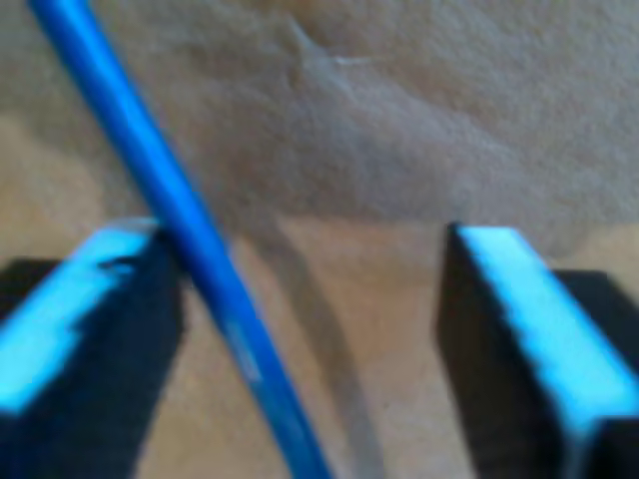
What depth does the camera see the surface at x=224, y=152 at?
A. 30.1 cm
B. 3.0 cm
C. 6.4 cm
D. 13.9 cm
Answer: D.
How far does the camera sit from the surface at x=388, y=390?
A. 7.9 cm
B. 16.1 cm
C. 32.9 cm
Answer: B.
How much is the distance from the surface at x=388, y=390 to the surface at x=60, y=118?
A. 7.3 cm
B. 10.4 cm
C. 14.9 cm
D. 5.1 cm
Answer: B.
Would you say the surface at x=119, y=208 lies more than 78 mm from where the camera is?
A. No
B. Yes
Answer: B.
